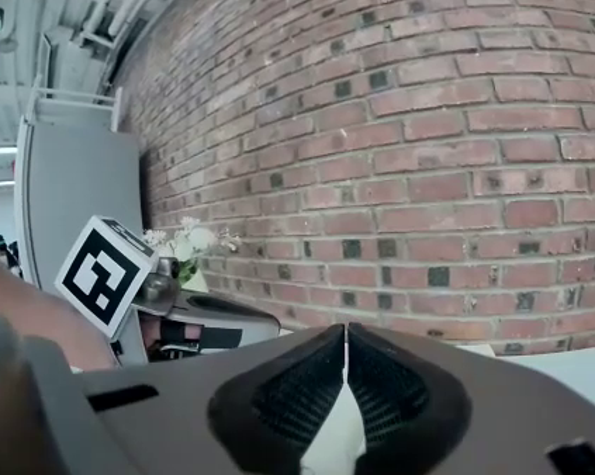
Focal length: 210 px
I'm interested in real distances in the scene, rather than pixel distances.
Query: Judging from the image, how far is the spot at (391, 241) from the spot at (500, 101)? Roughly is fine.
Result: About 34 cm.
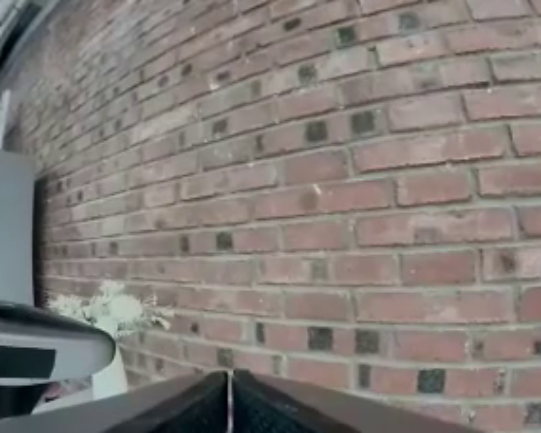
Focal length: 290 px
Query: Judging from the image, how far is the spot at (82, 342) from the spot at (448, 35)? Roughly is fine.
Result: About 61 cm.
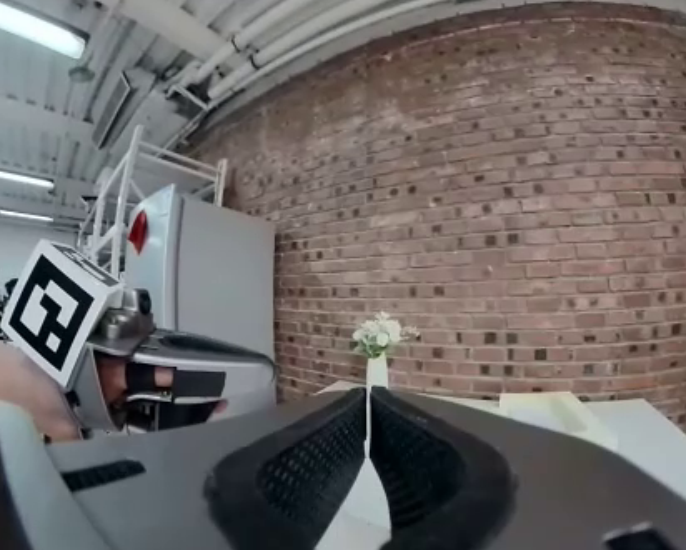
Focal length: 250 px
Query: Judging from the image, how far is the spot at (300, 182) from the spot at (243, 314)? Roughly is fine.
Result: About 70 cm.
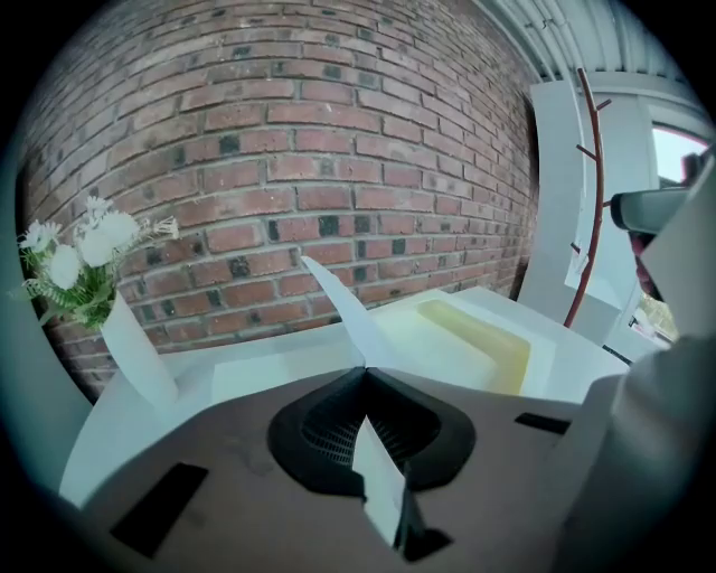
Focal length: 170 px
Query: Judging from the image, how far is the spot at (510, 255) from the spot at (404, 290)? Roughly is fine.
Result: About 73 cm.
